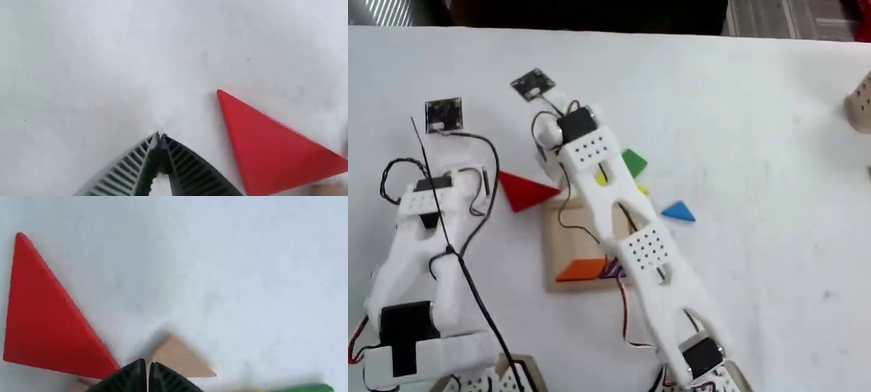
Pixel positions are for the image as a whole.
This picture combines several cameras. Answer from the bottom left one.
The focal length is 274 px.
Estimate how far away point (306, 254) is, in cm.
14.8
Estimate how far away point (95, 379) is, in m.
0.16
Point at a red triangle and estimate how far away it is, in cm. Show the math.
Location: (44, 319)
Opposite edges: (4, 347), (71, 298)
Span in the image = sqrt((71 - 4)^2 + (347 - 298)^2) = 83 px
True span: about 4.6 cm
Depth = focal length * true span / span in the image = 274 * 4.6 / 83 = 15.2 cm
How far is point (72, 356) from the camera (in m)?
0.15
